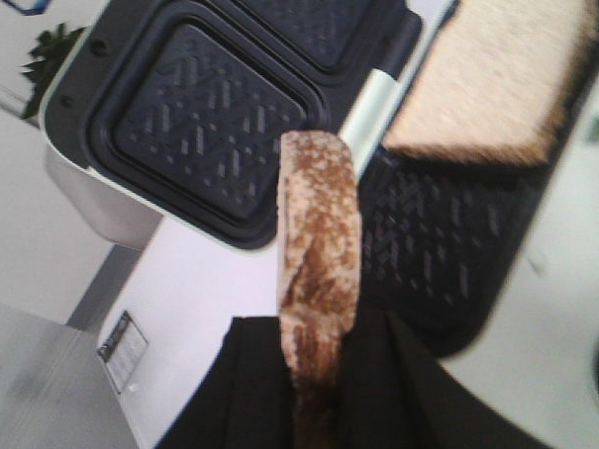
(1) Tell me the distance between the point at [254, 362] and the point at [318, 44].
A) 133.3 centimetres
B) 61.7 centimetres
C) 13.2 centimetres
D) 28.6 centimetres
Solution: D)
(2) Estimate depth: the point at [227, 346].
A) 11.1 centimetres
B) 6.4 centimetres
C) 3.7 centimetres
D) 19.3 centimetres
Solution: A)
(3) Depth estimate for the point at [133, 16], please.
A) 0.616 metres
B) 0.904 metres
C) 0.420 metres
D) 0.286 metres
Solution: D)
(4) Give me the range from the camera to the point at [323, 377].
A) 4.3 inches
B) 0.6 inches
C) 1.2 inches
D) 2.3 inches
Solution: A)
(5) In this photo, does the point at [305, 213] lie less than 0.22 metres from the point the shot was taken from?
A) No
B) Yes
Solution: B)
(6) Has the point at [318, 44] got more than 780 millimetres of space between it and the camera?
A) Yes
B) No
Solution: B)
